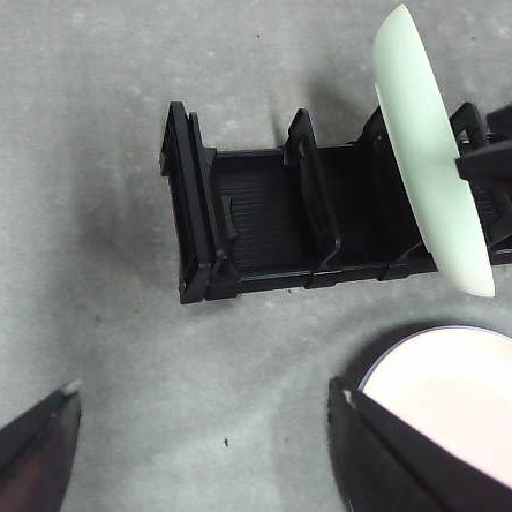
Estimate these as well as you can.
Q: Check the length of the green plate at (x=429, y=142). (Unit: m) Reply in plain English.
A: Roughly 0.174 m.
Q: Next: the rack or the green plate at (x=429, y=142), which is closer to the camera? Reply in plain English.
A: The green plate, by the look of it.
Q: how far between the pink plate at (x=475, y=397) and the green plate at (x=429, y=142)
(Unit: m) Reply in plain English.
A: About 0.222 m, straight-line.
